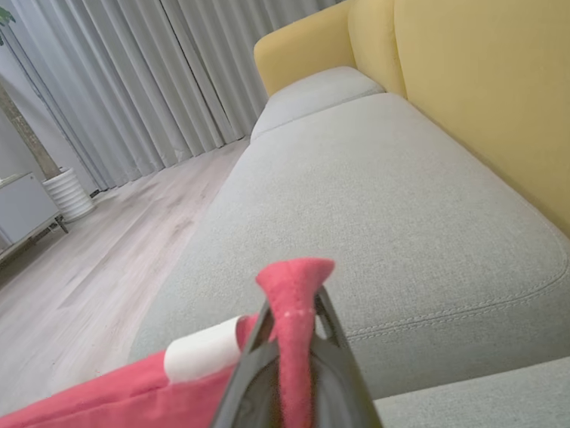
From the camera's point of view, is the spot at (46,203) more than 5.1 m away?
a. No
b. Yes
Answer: a
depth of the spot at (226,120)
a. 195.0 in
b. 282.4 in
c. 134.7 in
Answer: c
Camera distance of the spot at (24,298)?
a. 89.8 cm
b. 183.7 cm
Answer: b
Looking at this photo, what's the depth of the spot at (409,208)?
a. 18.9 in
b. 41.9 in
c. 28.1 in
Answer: a
